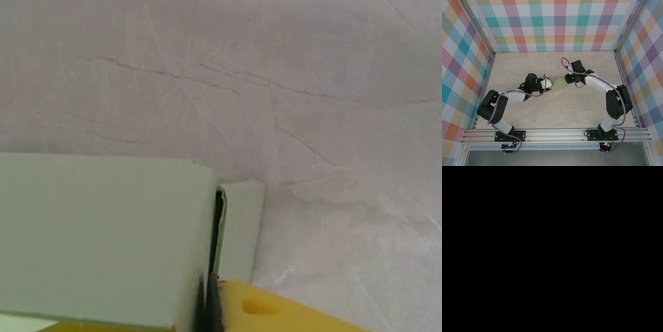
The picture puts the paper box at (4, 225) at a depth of 0.08 m.
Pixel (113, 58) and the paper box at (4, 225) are 0.14 m apart.
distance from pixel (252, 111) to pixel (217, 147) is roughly 0.02 m
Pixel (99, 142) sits 0.21 m from the camera.
